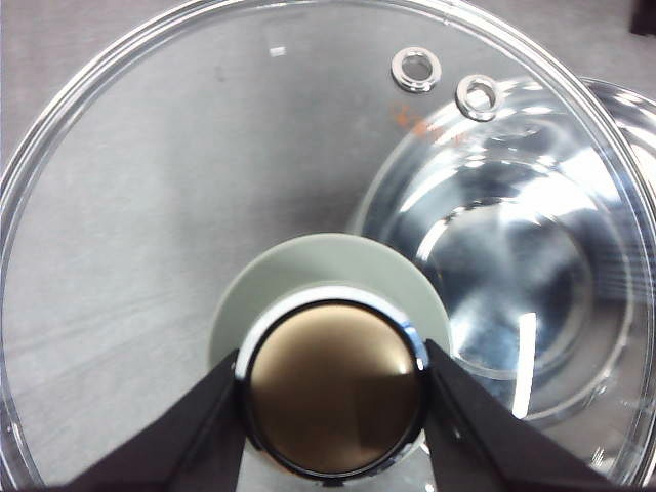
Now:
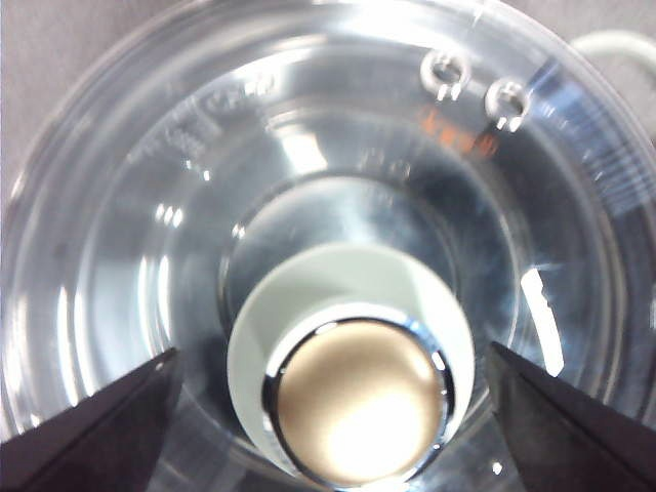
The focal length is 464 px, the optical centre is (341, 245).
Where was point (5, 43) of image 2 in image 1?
[309, 54]
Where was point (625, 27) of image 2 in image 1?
out of view
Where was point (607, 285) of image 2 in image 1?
out of view
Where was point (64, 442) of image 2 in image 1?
on the gripper
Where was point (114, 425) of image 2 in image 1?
on the gripper
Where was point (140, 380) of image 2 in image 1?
on the gripper
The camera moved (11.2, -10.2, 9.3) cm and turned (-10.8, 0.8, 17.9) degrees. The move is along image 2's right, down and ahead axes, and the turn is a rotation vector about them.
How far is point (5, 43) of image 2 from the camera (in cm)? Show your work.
In image 1: (309, 54)
Lens distortion: small
Without the rotation = (309, 54) rotated by (10.8, -0.8, -17.9) degrees = (221, -34)
Parallax in x = 221 − 5 = 216 px
Pixels from centre = 221 − 341 = -120 px
Depth = (focal length × move right − pixels from centre × move ahead) ÷ parallax = (464 × 11.2 − (-120) × 9.3) ÷ 216 = (5196.8 − (-1116)) ÷ 216 = 6312.8 ÷ 216 = 29.2 cm
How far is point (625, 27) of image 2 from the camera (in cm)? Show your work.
In image 1: out of view, so can't triangulate
Depth ≈ 29.8 cm
